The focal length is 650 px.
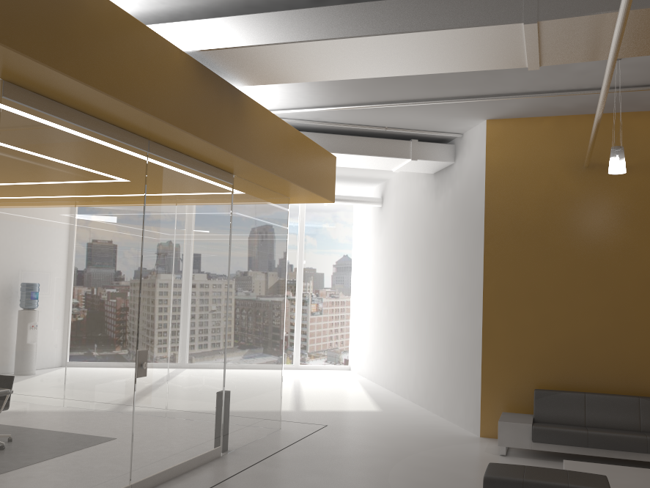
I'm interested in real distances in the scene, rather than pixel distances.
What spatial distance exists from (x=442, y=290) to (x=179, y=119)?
6218 mm

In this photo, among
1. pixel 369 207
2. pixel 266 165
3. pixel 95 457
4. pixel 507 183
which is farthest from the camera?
pixel 369 207

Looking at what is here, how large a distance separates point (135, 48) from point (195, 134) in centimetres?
103

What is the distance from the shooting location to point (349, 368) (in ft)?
55.3

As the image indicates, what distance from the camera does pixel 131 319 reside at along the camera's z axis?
5879 mm

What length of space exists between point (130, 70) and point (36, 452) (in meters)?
2.95

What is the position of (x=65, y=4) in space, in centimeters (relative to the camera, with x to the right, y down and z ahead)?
(-172, -159, 438)

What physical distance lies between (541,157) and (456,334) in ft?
9.63

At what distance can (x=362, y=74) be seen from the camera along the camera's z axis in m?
6.30

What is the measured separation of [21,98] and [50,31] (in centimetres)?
66

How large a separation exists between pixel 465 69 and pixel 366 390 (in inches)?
336

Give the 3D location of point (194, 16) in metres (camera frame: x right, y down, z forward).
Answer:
(-1.24, -2.17, 6.26)

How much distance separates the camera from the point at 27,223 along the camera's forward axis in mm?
4723

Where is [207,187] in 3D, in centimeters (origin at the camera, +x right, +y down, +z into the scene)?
(-129, -61, 716)

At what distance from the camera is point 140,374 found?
5.99 m

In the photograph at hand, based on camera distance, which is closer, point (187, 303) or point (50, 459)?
point (50, 459)

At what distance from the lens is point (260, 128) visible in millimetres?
7259

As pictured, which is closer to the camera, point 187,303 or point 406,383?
point 187,303

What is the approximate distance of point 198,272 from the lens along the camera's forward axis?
6.98 meters

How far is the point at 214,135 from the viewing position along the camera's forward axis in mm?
6275

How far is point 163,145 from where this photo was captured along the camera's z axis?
634 centimetres

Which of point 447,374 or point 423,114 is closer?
point 423,114

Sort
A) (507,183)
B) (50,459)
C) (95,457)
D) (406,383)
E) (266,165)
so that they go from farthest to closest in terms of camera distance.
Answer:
(406,383)
(507,183)
(266,165)
(95,457)
(50,459)
